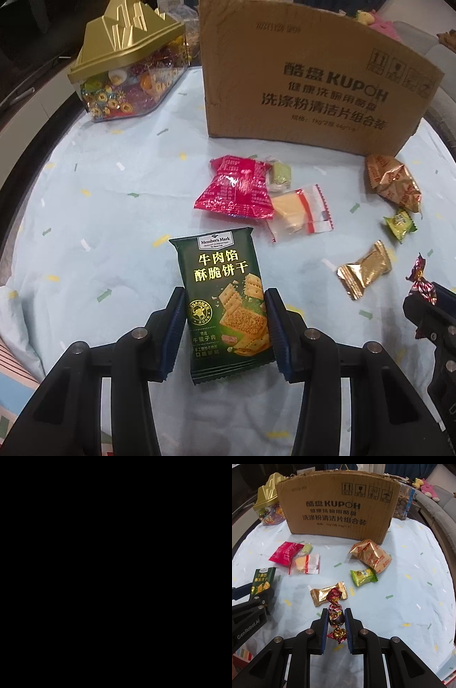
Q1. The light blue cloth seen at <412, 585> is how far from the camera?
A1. 18.6 cm.

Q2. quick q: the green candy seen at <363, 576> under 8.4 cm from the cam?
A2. Nope.

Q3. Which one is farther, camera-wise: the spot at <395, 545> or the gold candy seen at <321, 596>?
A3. The spot at <395, 545>.

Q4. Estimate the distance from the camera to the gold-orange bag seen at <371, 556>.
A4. 17.6 cm.

